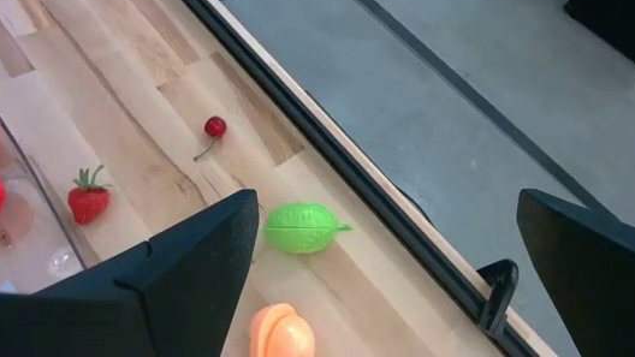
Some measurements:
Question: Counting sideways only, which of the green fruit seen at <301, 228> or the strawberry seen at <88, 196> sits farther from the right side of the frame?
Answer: the strawberry

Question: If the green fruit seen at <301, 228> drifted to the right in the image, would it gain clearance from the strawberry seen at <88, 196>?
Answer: yes

